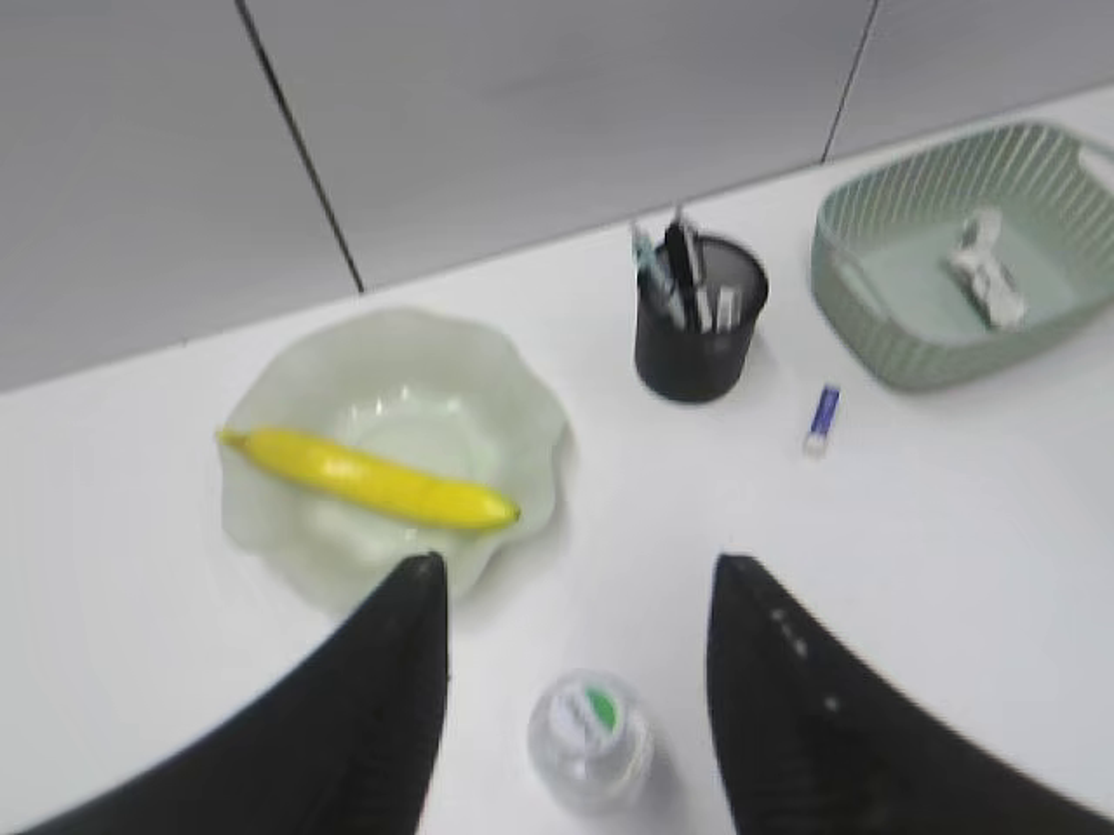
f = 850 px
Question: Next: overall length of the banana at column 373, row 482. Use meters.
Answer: 0.183

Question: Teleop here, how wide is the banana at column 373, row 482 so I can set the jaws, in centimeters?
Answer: 3.2

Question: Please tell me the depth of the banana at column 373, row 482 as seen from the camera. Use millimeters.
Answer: 542

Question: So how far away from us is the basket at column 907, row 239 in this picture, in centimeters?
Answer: 66.1

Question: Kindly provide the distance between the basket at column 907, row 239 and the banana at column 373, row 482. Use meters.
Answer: 0.439

